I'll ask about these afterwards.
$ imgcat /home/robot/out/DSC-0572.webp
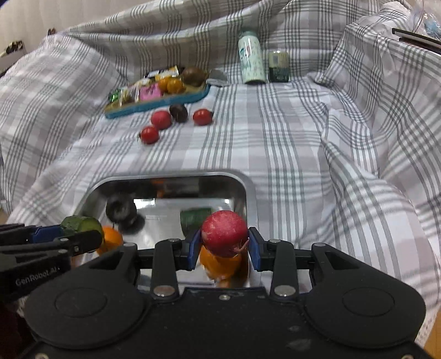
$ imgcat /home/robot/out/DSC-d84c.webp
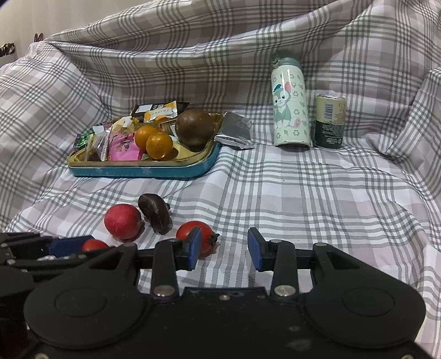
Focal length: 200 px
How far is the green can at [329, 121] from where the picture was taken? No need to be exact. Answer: about 31 cm
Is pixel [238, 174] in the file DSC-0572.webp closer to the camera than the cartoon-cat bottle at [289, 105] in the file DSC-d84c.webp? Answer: yes
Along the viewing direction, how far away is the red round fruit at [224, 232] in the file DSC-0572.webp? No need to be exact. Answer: about 13 cm
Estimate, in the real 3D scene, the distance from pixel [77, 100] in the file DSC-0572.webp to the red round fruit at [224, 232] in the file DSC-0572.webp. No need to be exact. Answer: about 59 cm
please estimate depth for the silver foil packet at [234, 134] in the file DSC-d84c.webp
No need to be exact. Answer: about 33 cm
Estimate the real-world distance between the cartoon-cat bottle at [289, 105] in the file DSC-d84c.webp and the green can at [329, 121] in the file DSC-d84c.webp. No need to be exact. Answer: about 8 cm
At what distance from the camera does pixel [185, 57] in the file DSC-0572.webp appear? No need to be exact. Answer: about 58 cm
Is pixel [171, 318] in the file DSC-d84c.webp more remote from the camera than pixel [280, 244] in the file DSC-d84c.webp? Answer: no
